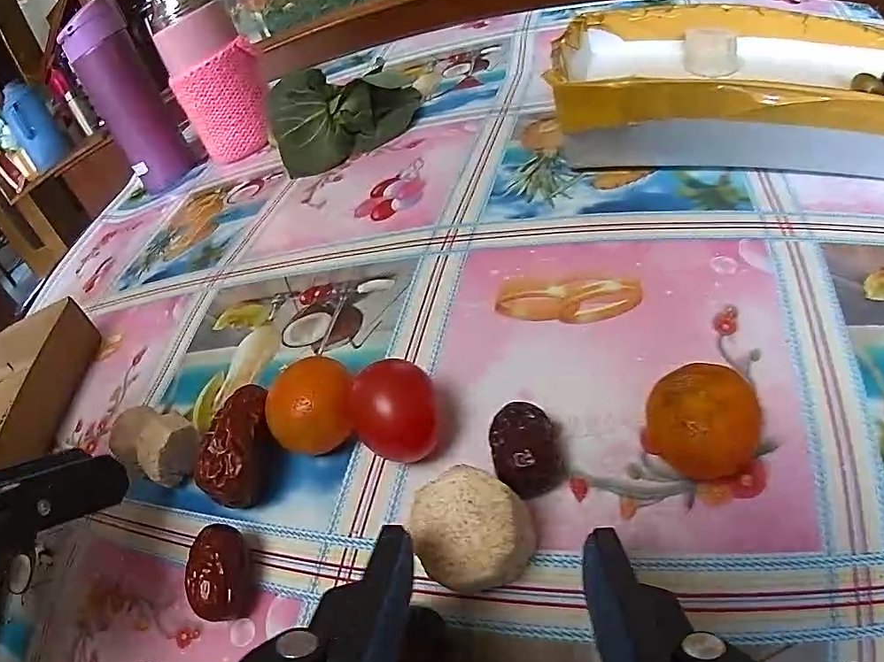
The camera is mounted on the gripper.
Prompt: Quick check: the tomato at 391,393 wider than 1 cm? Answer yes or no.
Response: Yes.

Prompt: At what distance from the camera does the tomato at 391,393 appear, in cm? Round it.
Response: The depth is 15 cm.

